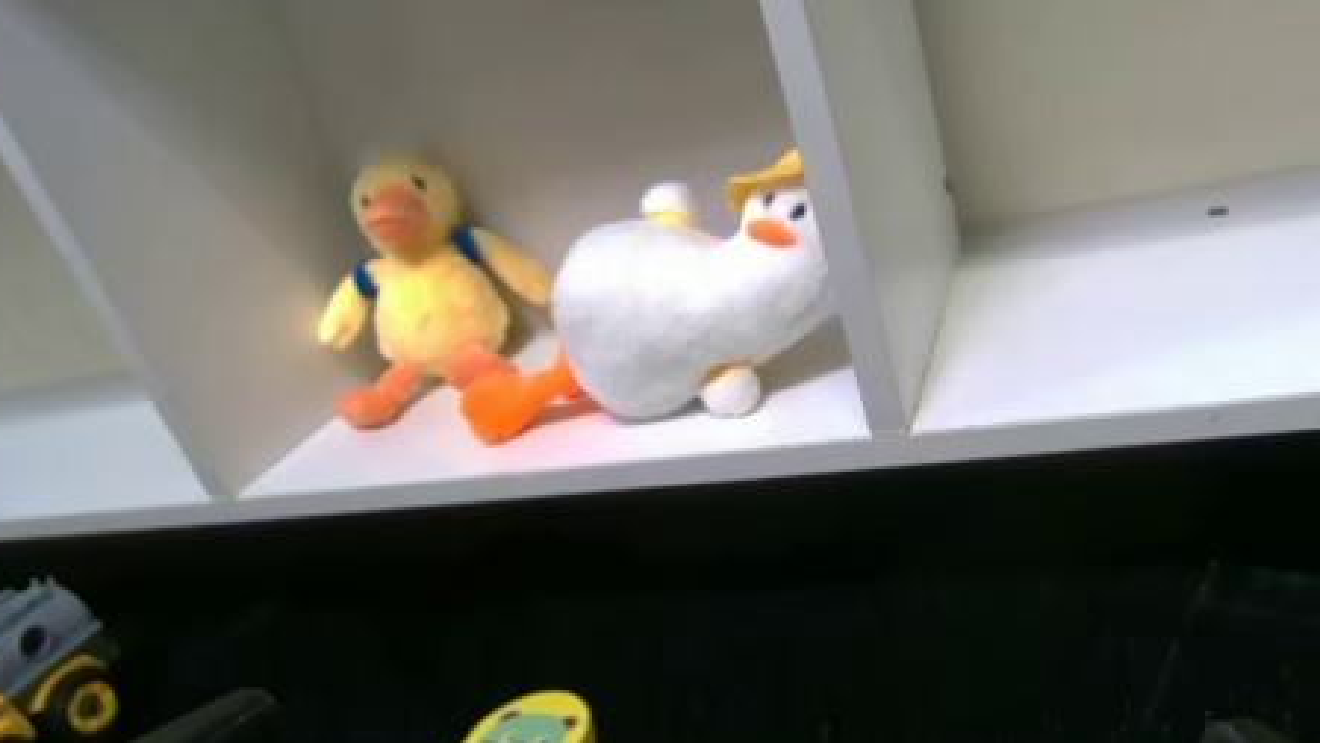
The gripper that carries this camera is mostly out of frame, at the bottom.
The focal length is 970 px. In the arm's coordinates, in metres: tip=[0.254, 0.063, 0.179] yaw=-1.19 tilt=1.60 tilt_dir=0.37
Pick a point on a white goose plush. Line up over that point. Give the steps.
White goose plush: at (685, 311)
Where the gripper would land: below the image
Offset right in the image ≈ -0.040 m
Offset up in the image ≈ 0.255 m
Image right, in the arm's axes = (cos(yaw), sin(yaw)) = (cos(-1.19), sin(-1.19)) = (0.372, -0.928)
Image up, in the arm's axes = (-sin(yaw), cos(yaw)) = (0.928, 0.372)
Move = offset right × image right + offset up × image up = -0.040 × (0.372, -0.928) + 0.255 × (0.928, 0.372) = (0.222, 0.132) m
Goal = tip + move = (0.254, 0.063) + (0.222, 0.132) = (0.476, 0.195) m
Length of the move = √(0.222² + 0.132²) = 0.258 m
Lined up before the move (within 0.02 m)? 0.258 ≥ 0.02, so no
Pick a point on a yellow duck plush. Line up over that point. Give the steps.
Yellow duck plush: at (416, 281)
Where the gripper would land: below the image
Offset right in the image ≈ -0.183 m
Offset up in the image ≈ 0.373 m
Image right, in the arm's axes = (cos(yaw), sin(yaw)) = (cos(-1.19), sin(-1.19)) = (0.372, -0.928)
Image up, in the arm's axes = (-sin(yaw), cos(yaw)) = (0.928, 0.372)
Move = offset right × image right + offset up × image up = -0.183 × (0.372, -0.928) + 0.373 × (0.928, 0.372) = (0.278, 0.309) m
Goal = tip + move = (0.254, 0.063) + (0.278, 0.309) = (0.532, 0.372) m
Length of the move = √(0.278² + 0.309²) = 0.416 m
Lined up before the move (within 0.02 m)? 0.416 ≥ 0.02, so no
